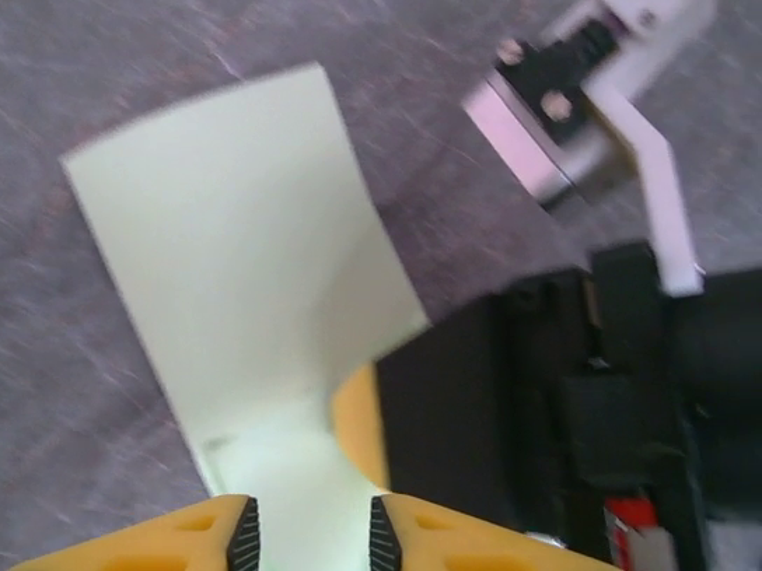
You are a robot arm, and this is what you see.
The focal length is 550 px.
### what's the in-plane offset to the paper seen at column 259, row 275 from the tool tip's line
left: 0.7 inches; up: 0.1 inches

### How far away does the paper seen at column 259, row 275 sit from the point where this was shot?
7.5 inches

